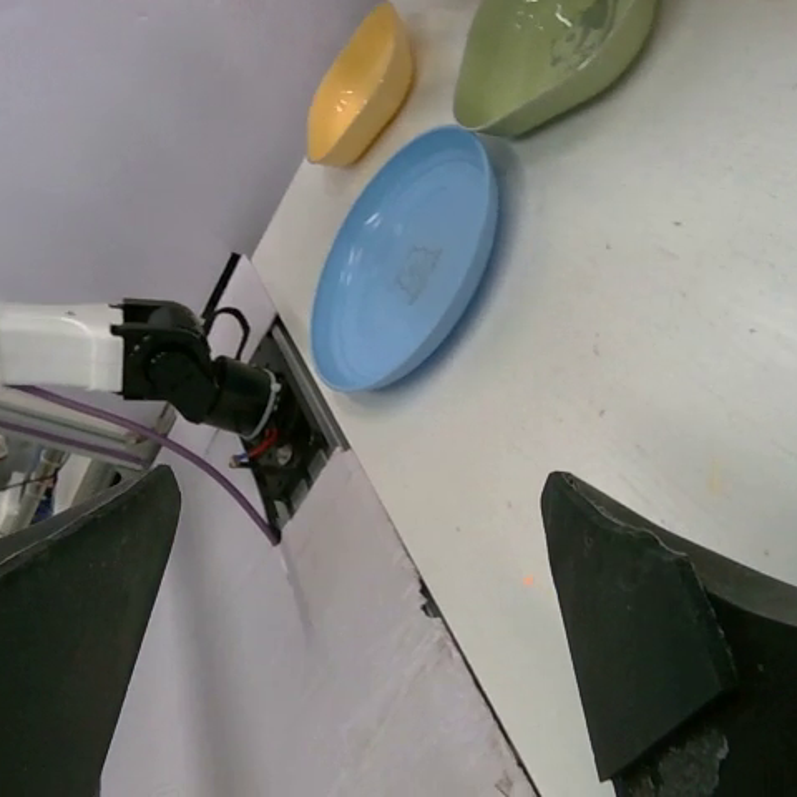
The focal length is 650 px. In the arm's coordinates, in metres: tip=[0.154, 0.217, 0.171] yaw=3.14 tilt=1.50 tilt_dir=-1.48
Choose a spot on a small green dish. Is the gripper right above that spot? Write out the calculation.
Small green dish: pixel (540, 57)
Spot straight below the gripper: (717, 602)
Error right in the image ≈ -0.015 m
Error up in the image ≈ 0.358 m
Image right, in the arm's axes = (cos(yaw), sin(yaw)) = (cos(3.14), sin(3.14)) = (-1.000, 0.002)
Image up, in the arm's axes = (-sin(yaw), cos(yaw)) = (-0.002, -1.000)
Move = error right × image right + error up × image up = -0.015 × (-1.000, 0.002) + 0.358 × (-0.002, -1.000) = (0.014, -0.358) m
New position = tip + move = (0.154, 0.217) + (0.014, -0.358) = (0.168, -0.141) m
Distance to move = √(0.014² + (-0.358)²) = 0.358 m
Lined up (within 0.02 m)? 0.358 ≥ 0.02, so no
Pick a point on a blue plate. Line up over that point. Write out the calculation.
Blue plate: pixel (410, 249)
Spot straight below the gripper: (717, 602)
Error right in the image ≈ -0.150 m
Error up in the image ≈ 0.290 m
Image right, in the arm's axes = (cos(yaw), sin(yaw)) = (cos(3.14), sin(3.14)) = (-1.000, 0.002)
Image up, in the arm's axes = (-sin(yaw), cos(yaw)) = (-0.002, -1.000)
Move = error right × image right + error up × image up = -0.150 × (-1.000, 0.002) + 0.290 × (-0.002, -1.000) = (0.149, -0.290) m
New position = tip + move = (0.154, 0.217) + (0.149, -0.290) = (0.303, -0.073) m
Distance to move = √(0.149² + (-0.290)²) = 0.326 m
Already lined up (within 0.02 m)? 0.326 ≥ 0.02, so no
